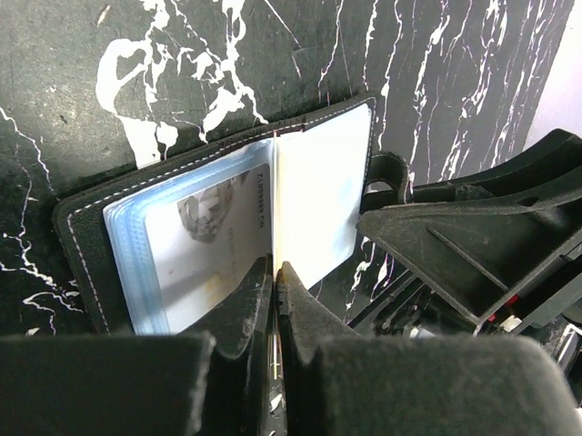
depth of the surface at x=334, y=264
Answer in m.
0.226 m
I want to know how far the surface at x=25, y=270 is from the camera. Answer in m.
0.108 m
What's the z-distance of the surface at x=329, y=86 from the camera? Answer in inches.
7.1 in
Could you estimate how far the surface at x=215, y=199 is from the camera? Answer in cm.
14.3 cm
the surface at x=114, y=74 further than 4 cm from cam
Yes
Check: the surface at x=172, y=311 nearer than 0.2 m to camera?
Yes
